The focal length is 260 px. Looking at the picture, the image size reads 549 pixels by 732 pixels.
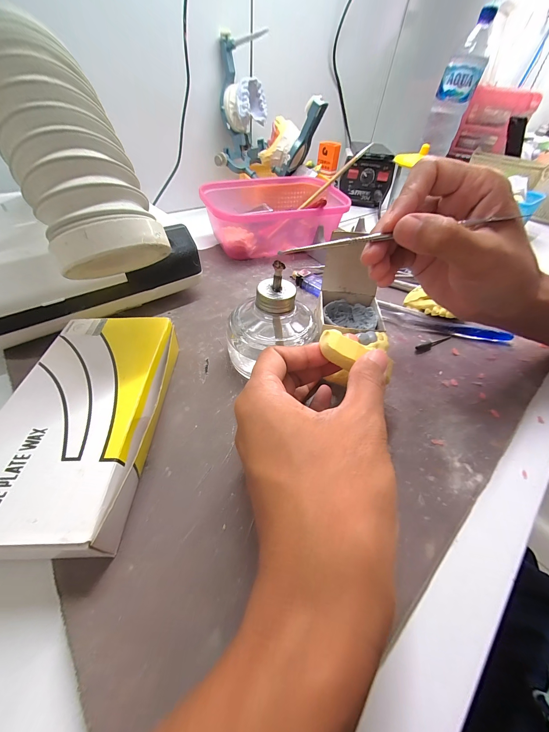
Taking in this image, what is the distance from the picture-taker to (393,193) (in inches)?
19.62

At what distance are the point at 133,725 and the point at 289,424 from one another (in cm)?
12.5

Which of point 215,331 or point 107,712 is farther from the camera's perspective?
point 215,331

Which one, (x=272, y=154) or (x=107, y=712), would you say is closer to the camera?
(x=107, y=712)

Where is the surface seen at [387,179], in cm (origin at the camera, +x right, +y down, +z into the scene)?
(22.6, -37.1, 52.0)

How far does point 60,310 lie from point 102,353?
0.219ft

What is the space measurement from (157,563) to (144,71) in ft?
2.082

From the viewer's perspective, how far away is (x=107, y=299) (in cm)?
22.6

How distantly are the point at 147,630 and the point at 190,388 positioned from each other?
5.29 inches

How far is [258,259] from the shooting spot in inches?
14.14

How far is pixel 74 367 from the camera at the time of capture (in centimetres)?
17.3

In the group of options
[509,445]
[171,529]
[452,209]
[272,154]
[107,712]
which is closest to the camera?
[107,712]

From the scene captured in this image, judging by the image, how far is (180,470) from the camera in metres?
0.163

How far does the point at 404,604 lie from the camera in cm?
12.6

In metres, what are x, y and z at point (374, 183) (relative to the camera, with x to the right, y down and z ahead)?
(0.204, -0.373, 0.534)

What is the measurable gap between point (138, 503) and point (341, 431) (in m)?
0.124

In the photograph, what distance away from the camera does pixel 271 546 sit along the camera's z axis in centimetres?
8.9

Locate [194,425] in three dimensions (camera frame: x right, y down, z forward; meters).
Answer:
(-0.056, 0.042, 0.184)

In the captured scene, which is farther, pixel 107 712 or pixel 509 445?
pixel 509 445

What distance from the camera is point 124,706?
0.327 ft

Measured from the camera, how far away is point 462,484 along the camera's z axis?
17.0 cm

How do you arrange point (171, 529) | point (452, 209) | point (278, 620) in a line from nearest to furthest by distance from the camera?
1. point (278, 620)
2. point (171, 529)
3. point (452, 209)
